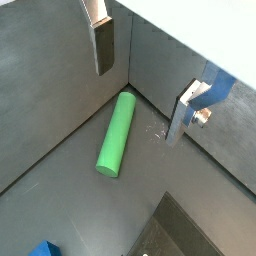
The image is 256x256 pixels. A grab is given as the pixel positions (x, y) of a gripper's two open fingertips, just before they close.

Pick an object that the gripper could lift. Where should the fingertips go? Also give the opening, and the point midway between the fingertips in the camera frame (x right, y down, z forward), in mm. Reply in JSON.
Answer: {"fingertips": [[104, 129], [132, 137]], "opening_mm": 63, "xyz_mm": [-14, 7, 338]}

